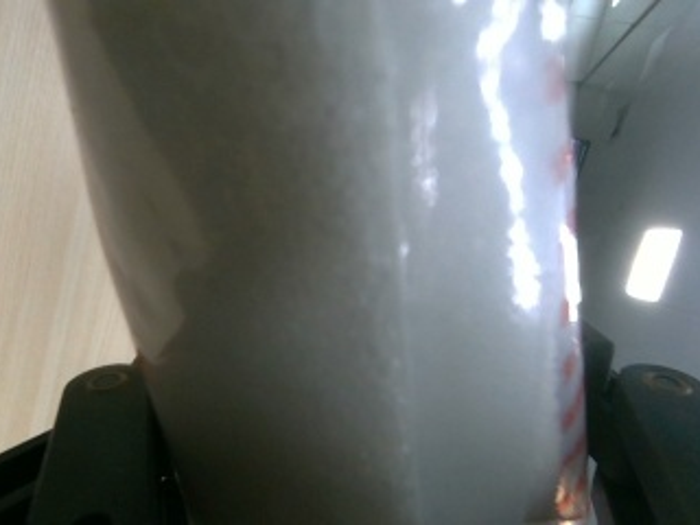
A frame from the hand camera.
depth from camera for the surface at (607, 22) 227.5 cm
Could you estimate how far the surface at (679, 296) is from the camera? 198.0 cm
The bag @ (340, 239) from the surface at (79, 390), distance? 5.0 cm
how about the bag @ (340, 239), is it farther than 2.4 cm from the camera Yes
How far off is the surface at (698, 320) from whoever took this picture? 192.7 cm
